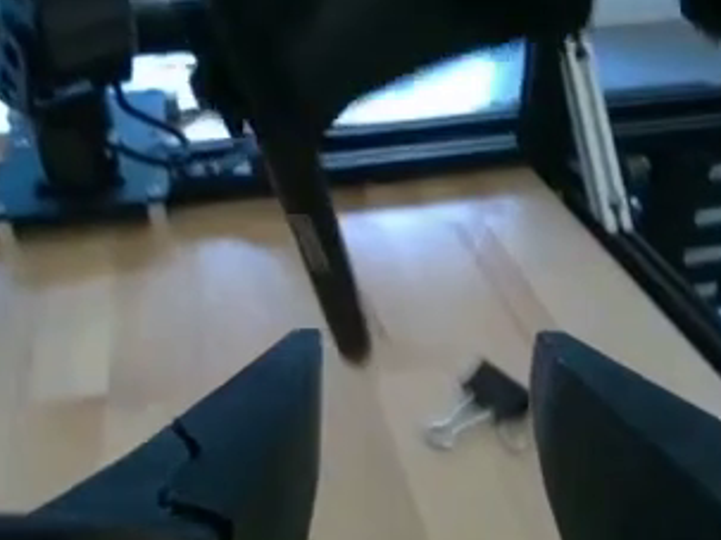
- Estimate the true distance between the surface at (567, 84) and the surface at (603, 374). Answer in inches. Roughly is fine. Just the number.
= 21
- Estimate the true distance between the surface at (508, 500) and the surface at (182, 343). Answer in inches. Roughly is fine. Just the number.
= 8
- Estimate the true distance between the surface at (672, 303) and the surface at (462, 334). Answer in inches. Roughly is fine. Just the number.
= 5
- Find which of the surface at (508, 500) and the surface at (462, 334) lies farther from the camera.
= surface at (462, 334)
